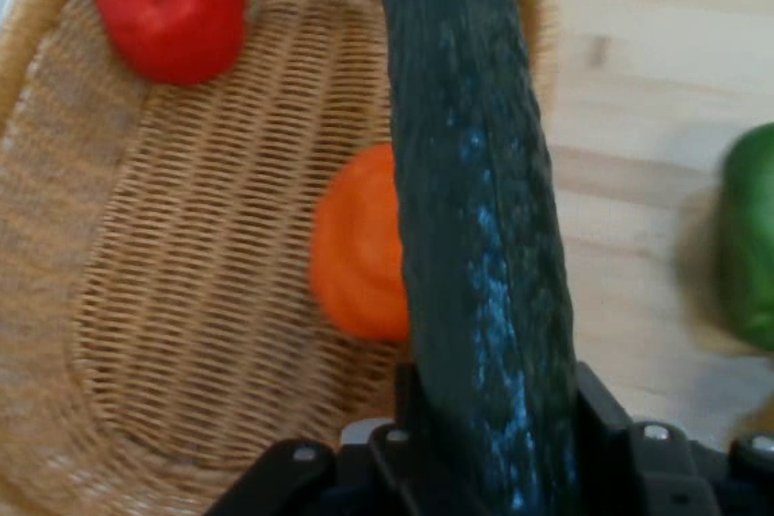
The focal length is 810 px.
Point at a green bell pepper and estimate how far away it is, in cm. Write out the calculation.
Position in the image: (747, 241)
Edge pixels: (742, 135), (742, 341)
Apparent size = 341 - 135 = 206 px
Real size: about 8.2 cm
Depth = focal length * real size / apparent size = 810 * 8.2 / 206 = 32.2 cm
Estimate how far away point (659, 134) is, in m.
0.395
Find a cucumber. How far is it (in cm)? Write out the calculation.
Position in the image: (477, 241)
Edge pixels: (405, 247), (557, 228)
Apparent size = sqrt((557 - 405)^2 + (247 - 228)^2) = 153 px
Real size: about 2.9 cm
Depth = focal length * real size / apparent size = 810 * 2.9 / 153 = 15.4 cm
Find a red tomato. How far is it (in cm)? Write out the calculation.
Position in the image: (170, 8)
Edge pixels: (100, 14), (245, 14)
Apparent size = 245 - 100 = 145 px
Real size: about 7.5 cm
Depth = focal length * real size / apparent size = 810 * 7.5 / 145 = 41.9 cm
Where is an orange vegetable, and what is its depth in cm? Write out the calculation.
Position in the image: (362, 261)
Edge pixels: (347, 165), (362, 339)
Apparent size = sqrt((362 - 347)^2 + (339 - 165)^2) = 175 px
Real size: about 7.2 cm
Depth = focal length * real size / apparent size = 810 * 7.2 / 175 = 33.3 cm
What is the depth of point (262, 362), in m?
0.378
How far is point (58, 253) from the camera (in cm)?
41.3
